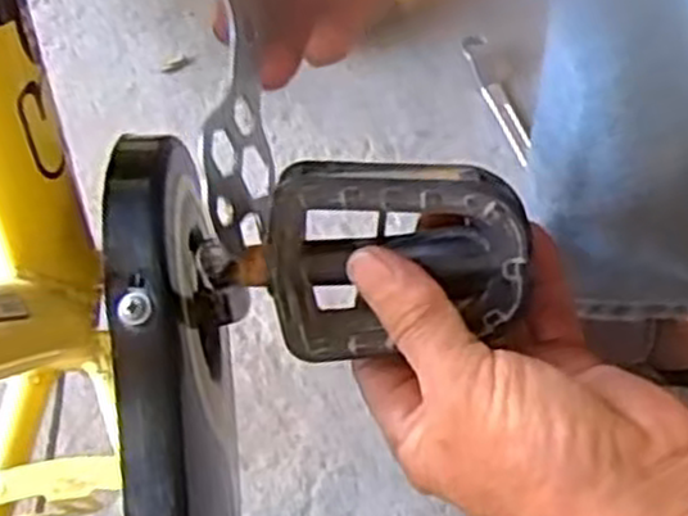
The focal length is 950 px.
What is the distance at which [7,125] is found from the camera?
1.052ft

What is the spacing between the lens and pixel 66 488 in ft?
1.20

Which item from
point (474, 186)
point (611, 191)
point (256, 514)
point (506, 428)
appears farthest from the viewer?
point (256, 514)

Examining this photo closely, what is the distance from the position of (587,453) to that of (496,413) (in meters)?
0.03

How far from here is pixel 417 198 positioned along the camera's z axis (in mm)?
295

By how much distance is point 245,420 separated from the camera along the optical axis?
0.56 meters

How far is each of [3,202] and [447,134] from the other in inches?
13.77

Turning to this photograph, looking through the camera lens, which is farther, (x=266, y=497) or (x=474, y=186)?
(x=266, y=497)

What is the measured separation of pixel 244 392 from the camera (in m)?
0.56

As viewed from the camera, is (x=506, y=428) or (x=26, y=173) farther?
(x=26, y=173)

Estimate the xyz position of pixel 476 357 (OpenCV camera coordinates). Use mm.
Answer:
(39, 29, 277)

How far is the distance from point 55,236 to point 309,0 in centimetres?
12.2

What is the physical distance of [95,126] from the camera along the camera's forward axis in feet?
2.07

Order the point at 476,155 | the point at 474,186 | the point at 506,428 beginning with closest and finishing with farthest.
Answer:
the point at 506,428 → the point at 474,186 → the point at 476,155

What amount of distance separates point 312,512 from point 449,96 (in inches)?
10.88

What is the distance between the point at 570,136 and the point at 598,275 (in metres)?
0.11

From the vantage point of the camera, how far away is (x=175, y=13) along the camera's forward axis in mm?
656

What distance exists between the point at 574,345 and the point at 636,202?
55 millimetres

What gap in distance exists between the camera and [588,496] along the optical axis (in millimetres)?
252

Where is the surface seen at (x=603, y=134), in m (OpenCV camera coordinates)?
(0.083, -0.039, 0.300)

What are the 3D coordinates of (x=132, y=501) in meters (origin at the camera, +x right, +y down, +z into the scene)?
(-0.069, 0.079, 0.315)

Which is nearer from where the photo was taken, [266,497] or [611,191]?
[611,191]

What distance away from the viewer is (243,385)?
0.56 meters
